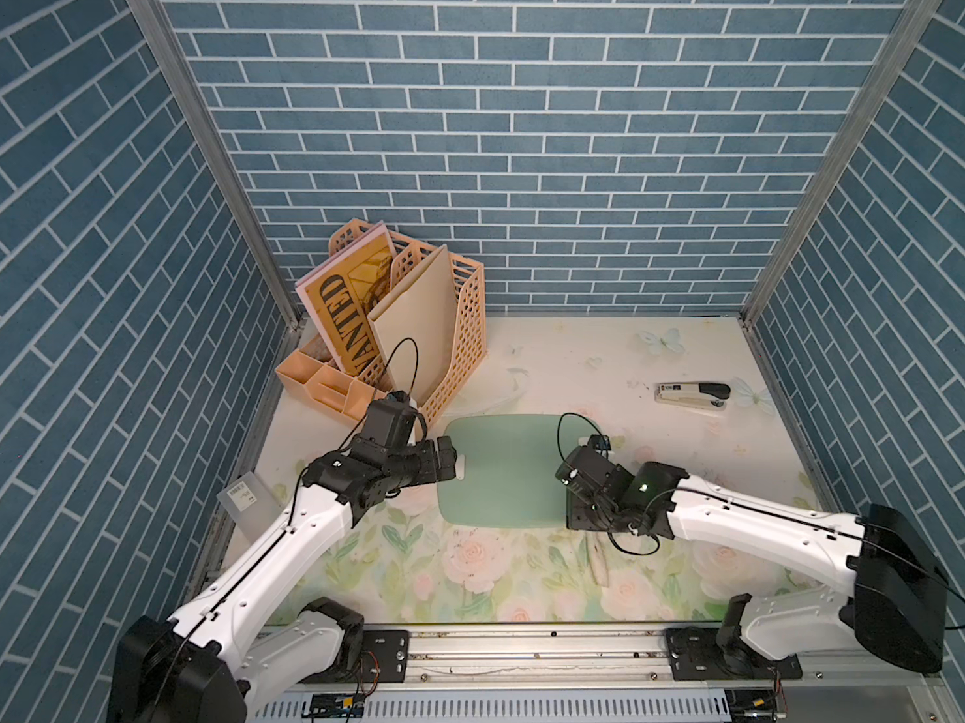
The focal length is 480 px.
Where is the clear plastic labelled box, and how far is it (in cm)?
(240, 501), 88.6 cm
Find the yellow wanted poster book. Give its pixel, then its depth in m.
(339, 293), 0.924 m
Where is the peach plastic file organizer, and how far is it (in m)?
(354, 229), 1.048 m
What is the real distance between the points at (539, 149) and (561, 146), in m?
0.043
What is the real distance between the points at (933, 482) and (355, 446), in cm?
86.8
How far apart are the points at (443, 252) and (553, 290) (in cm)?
37.6
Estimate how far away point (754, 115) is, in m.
0.889
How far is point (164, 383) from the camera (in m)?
0.792
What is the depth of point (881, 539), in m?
0.472
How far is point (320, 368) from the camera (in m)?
1.005
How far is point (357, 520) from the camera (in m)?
0.569
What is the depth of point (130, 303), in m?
0.723
